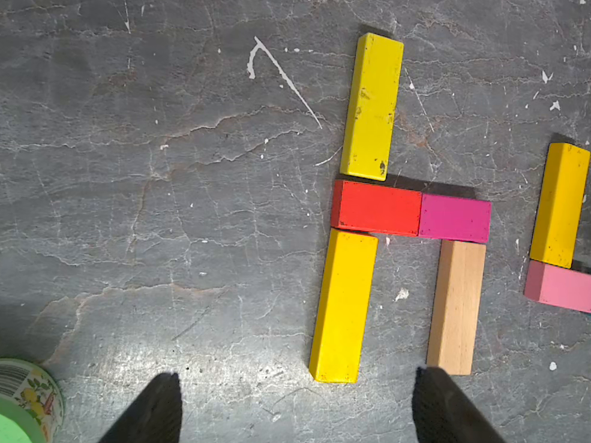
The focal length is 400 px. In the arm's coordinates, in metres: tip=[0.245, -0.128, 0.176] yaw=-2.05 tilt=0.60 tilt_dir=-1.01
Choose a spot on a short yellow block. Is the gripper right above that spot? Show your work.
Short yellow block: at (566, 169)
Spot straight below the gripper: (214, 270)
Offset right in the picture ≈ 0.271 m
Offset up in the picture ≈ 0.060 m
Picture right, in the arm's axes = (cos(yaw), sin(yaw)) = (cos(-2.05), sin(-2.05)) = (-0.461, -0.887)
Picture up, in the arm's axes = (-sin(yaw), cos(yaw)) = (0.887, -0.461)
Move = offset right * picture right + offset up * picture up = 0.271 * (-0.461, -0.887) + 0.060 * (0.887, -0.461) = (-0.072, -0.268) m
Goal = tip + move = (0.245, -0.128) + (-0.072, -0.268) = (0.173, -0.396) m
Length of the move = sqrt((-0.072)^2 + (-0.268)^2) = 0.278 m
Lined up (within 0.02 m)? 0.278 >= 0.02, so no
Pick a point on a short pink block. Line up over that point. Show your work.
Short pink block: at (561, 287)
Spot straight below the gripper: (214, 270)
Offset right in the picture ≈ 0.265 m
Offset up in the picture ≈ -0.027 m
Picture right, in the arm's axes = (cos(yaw), sin(yaw)) = (cos(-2.05), sin(-2.05)) = (-0.461, -0.887)
Picture up, in the arm's axes = (-sin(yaw), cos(yaw)) = (0.887, -0.461)
Move = offset right * picture right + offset up * picture up = 0.265 * (-0.461, -0.887) + (-0.027) * (0.887, -0.461) = (-0.146, -0.223) m
Goal = tip + move = (0.245, -0.128) + (-0.146, -0.223) = (0.099, -0.351) m
Length of the move = sqrt((-0.146)^2 + (-0.223)^2) = 0.267 m
Already lined up (within 0.02 m)? 0.267 >= 0.02, so no
